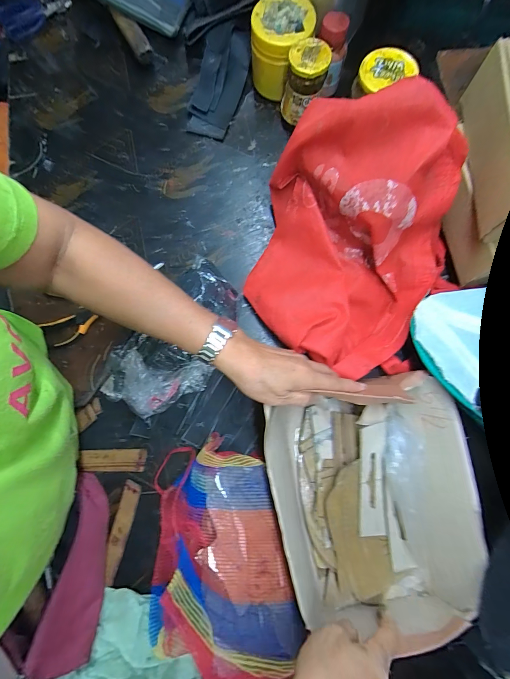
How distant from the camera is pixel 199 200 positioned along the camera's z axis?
0.50 metres

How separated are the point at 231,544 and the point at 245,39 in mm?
748

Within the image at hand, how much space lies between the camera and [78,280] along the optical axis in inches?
11.39

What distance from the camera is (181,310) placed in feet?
1.03

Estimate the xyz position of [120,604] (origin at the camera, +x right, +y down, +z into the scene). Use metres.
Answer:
(-0.165, 0.324, 0.372)

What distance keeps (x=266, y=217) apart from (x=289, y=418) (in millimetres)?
313

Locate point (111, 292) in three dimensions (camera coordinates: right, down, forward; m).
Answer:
(-0.139, -0.046, 0.294)

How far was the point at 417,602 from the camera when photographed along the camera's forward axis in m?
0.38

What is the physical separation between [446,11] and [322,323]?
1.768 feet

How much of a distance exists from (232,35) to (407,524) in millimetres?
782

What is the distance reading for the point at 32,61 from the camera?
1.867 feet

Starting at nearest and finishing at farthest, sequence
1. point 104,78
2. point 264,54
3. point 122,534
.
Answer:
1. point 122,534
2. point 264,54
3. point 104,78

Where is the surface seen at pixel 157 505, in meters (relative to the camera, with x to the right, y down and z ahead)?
(-0.133, 0.227, 0.415)

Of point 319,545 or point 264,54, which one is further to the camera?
point 264,54

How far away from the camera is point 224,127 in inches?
20.28

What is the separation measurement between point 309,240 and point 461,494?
0.37 m

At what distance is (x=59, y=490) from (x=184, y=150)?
52.2cm

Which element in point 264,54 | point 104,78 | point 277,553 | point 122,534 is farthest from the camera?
point 104,78

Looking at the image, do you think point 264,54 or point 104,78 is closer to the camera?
point 264,54

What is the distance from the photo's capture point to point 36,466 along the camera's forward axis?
0.24 meters

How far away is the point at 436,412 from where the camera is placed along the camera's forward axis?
1.251 feet

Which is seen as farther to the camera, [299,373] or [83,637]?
[83,637]

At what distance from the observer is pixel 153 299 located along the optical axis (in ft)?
1.00
